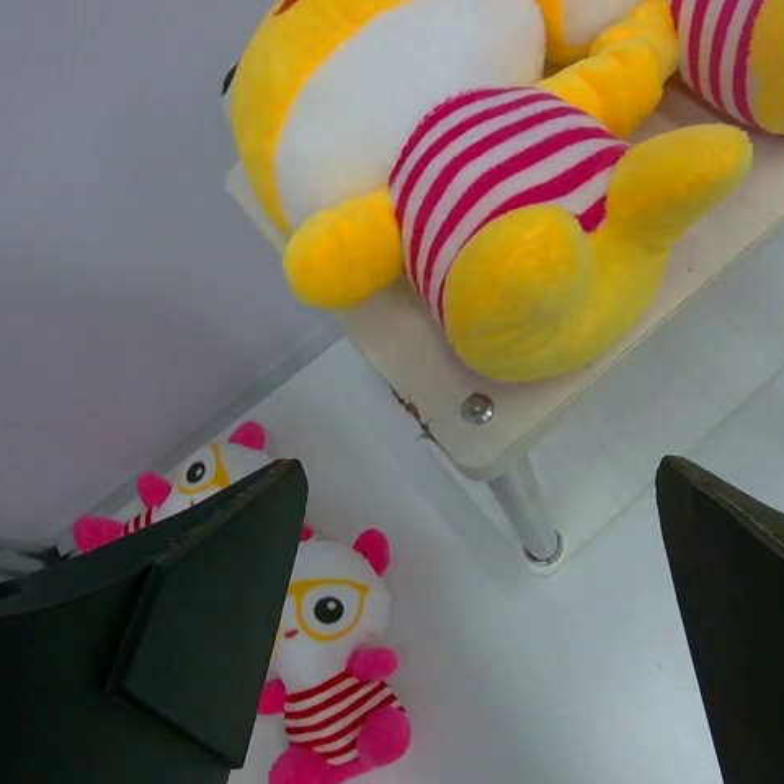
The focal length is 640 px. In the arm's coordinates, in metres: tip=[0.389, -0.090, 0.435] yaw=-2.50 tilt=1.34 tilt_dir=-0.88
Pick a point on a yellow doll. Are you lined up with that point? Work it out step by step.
Yellow doll: at (405, 138)
Where the gripper would land if it went straight down: (585, 641)
Offset right in the image ≈ -0.023 m
Offset up in the image ≈ 0.112 m
Image right, in the arm's axes = (cos(yaw), sin(yaw)) = (cos(-2.50), sin(-2.50)) = (-0.801, -0.598)
Image up, in the arm's axes = (-sin(yaw), cos(yaw)) = (0.598, -0.801)
Move = offset right × image right + offset up × image up = -0.023 × (-0.801, -0.598) + 0.112 × (0.598, -0.801) = (0.085, -0.076) m
Goal = tip + move = (0.389, -0.090) + (0.085, -0.076) = (0.474, -0.166) m
Distance to move = √(0.085² + (-0.076)²) = 0.114 m
Lined up (within 0.02 m)? 0.114 ≥ 0.02, so no
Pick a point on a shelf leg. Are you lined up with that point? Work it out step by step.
Shelf leg: at (518, 490)
Where the gripper would land if it went straight down: (585, 641)
Offset right in the image ≈ -0.013 m
Offset up in the image ≈ 0.045 m
Image right, in the arm's axes = (cos(yaw), sin(yaw)) = (cos(-2.50), sin(-2.50)) = (-0.801, -0.598)
Image up, in the arm's axes = (-sin(yaw), cos(yaw)) = (0.598, -0.801)
Move = offset right × image right + offset up × image up = -0.013 × (-0.801, -0.598) + 0.045 × (0.598, -0.801) = (0.037, -0.028) m
Goal = tip + move = (0.389, -0.090) + (0.037, -0.028) = (0.426, -0.118) m
Distance to move = √(0.037² + (-0.028)²) = 0.046 m
Lined up (within 0.02 m)? 0.046 ≥ 0.02, so no
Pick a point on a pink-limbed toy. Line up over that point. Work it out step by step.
Pink-limbed toy: at (347, 726)
Where the gripper would land if it went straight down: (585, 641)
Offset right in the image ≈ -0.172 m
Offset up in the image ≈ -0.062 m
Image right, in the arm's axes = (cos(yaw), sin(yaw)) = (cos(-2.50), sin(-2.50)) = (-0.801, -0.598)
Image up, in the arm's axes = (-sin(yaw), cos(yaw)) = (0.598, -0.801)
Move = offset right × image right + offset up × image up = -0.172 × (-0.801, -0.598) + (-0.062) × (0.598, -0.801) = (0.101, 0.153) m
Goal = tip + move = (0.389, -0.090) + (0.101, 0.153) = (0.490, 0.063) m
Distance to move = √(0.101² + 0.153²) = 0.183 m
Lined up before moving (within 0.02 m)? 0.183 ≥ 0.02, so no
